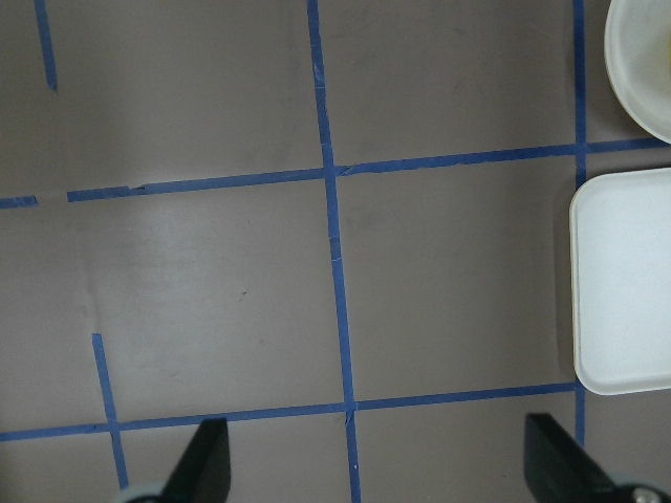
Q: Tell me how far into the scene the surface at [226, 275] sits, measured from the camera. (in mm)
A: 481 mm
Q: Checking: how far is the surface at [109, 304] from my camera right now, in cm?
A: 48.4 cm
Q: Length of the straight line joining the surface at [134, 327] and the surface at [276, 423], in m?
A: 0.175 m
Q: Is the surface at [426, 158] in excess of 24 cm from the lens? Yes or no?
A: Yes
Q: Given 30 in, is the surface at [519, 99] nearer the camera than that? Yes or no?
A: Yes
